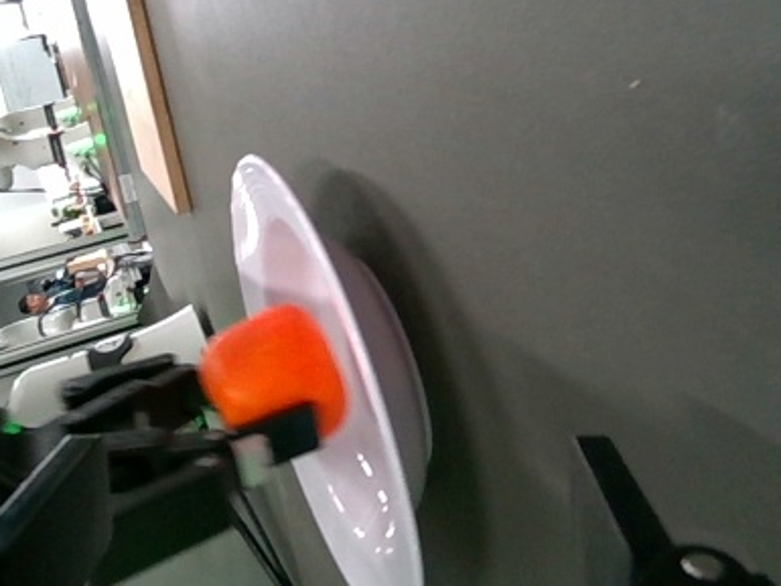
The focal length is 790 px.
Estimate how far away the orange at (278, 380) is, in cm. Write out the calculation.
True span ≈ 5.7 cm
Opposite edges: (219, 410), (334, 353)
Span in the image = sqrt((334 - 219)^2 + (410 - 353)^2) = 128 px
Distance = focal length * true span / span in the image = 790 * 5.7 / 128 = 35.2 cm
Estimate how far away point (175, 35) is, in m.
0.662
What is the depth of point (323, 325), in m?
0.382
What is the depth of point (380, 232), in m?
0.322
